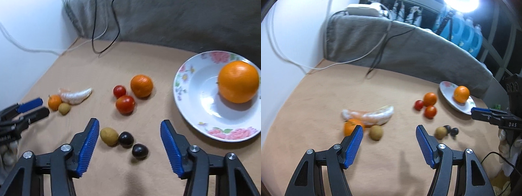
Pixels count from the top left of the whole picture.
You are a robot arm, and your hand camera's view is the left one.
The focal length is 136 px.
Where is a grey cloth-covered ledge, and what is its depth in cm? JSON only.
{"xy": [182, 5], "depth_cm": 21.5}
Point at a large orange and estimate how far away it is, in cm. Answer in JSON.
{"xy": [238, 81], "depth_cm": 14.2}
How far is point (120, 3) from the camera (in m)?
0.297
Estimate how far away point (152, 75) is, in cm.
27.7
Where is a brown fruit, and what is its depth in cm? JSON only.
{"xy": [109, 136], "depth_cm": 19.1}
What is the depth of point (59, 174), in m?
0.050
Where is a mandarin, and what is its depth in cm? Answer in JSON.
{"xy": [141, 85], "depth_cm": 22.8}
